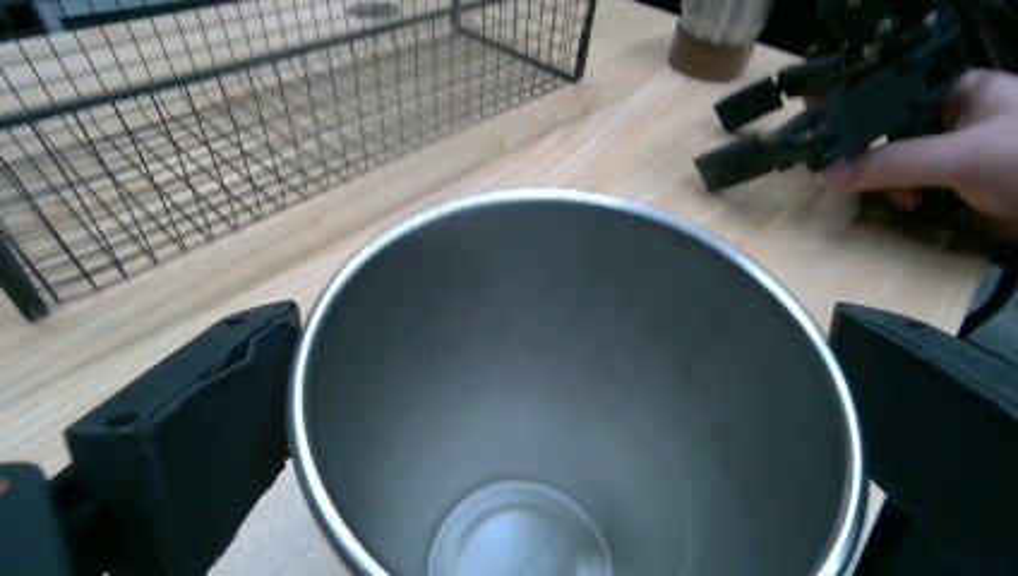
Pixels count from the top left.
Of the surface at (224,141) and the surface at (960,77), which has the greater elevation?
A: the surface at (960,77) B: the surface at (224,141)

A

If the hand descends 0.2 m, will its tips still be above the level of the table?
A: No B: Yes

A

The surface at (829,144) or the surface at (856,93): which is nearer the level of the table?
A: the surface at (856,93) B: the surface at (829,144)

B

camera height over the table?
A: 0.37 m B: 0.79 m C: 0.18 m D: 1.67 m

C

